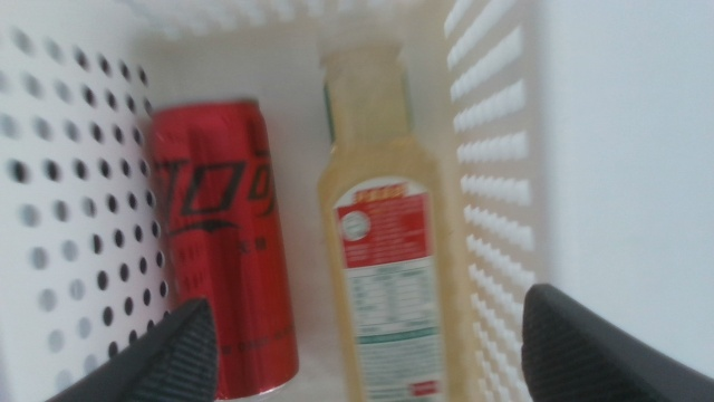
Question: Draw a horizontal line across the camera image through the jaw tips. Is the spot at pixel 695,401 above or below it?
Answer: Below

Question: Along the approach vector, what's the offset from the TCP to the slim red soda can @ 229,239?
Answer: 103 millimeters

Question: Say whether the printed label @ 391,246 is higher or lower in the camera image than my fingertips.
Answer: Higher

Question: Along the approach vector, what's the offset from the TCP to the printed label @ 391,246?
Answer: 88 millimeters

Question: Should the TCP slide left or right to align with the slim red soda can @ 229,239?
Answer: Left

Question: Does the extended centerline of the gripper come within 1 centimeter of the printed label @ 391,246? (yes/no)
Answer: No

